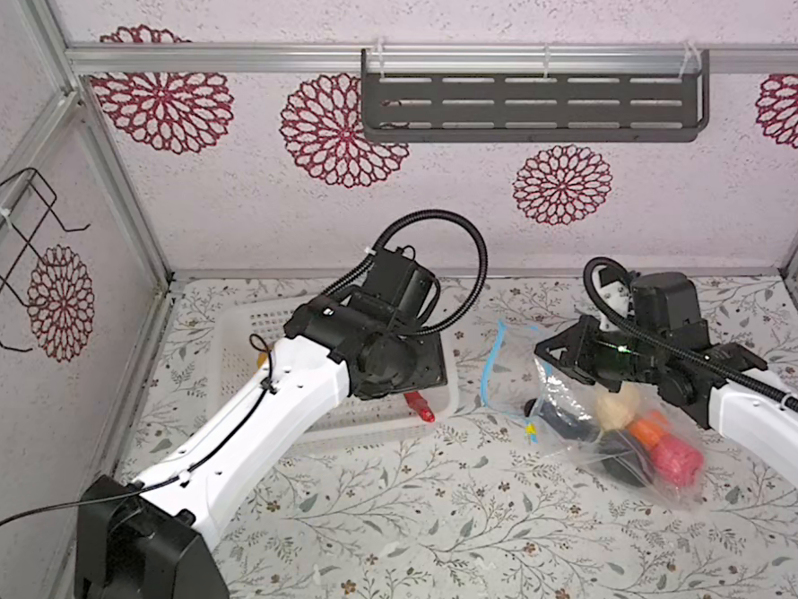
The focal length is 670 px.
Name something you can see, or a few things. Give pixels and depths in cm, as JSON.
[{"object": "dark oval toy avocado", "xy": [628, 471], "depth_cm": 88.2}]
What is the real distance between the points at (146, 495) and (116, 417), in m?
0.721
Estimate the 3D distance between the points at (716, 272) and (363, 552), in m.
0.833
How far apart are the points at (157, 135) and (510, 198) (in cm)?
58.5
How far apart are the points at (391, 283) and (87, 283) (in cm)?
65.1
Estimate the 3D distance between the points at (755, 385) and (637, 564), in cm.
40.2
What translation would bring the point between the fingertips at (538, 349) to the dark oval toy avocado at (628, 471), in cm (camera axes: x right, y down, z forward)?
12.2, 16.2, 2.0
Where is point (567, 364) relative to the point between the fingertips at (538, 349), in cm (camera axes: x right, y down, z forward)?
1.9, 1.6, -10.3
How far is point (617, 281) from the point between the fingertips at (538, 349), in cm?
13.6
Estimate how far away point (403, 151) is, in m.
1.092
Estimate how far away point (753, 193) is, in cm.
115.3
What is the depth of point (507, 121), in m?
0.954
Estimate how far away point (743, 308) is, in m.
1.191
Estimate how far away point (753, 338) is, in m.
1.143
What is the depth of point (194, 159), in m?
1.091
